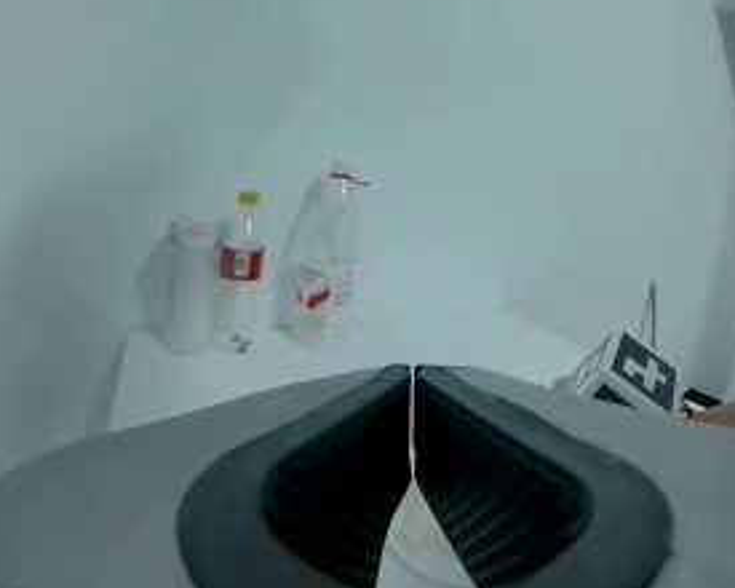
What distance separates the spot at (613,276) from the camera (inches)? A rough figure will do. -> Around 50 in.
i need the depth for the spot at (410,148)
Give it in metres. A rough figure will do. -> Close to 0.76 m.
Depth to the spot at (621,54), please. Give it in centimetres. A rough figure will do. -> The depth is 95 cm.
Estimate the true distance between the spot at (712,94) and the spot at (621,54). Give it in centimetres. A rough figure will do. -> They're about 90 cm apart.
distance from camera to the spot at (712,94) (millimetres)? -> I'd estimate 1313 mm.
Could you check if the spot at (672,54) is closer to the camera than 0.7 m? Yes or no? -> no
